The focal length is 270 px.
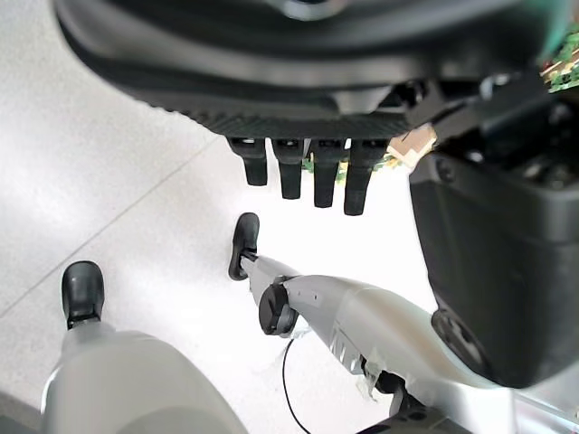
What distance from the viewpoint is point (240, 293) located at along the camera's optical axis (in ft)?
2.280

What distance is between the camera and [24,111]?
1.549 ft

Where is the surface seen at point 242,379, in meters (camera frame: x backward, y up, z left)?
(-0.702, -0.390, 0.148)

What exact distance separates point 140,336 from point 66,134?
1.557 feet

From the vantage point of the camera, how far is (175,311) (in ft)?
2.026

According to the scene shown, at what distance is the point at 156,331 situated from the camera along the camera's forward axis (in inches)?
23.56

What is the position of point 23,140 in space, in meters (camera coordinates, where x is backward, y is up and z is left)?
(-0.475, 0.151, 0.483)

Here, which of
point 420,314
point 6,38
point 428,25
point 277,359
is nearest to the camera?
point 428,25

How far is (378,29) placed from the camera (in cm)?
4.1

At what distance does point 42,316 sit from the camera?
50.5 centimetres

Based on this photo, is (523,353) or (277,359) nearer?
(523,353)

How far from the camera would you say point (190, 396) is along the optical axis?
0.172 m

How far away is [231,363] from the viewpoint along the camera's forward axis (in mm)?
685

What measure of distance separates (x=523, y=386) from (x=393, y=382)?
0.224m

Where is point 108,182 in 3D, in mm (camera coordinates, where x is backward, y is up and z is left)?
(-545, 89, 382)

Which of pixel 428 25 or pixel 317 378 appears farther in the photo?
pixel 317 378

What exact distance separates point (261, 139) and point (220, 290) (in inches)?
23.43

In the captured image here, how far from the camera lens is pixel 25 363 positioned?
0.491m

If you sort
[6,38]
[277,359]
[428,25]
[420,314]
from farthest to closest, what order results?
[277,359]
[6,38]
[420,314]
[428,25]

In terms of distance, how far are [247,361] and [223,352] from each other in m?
0.074

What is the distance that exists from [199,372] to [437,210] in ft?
0.724

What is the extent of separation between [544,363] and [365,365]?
0.821 ft

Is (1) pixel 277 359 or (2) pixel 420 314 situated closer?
(2) pixel 420 314
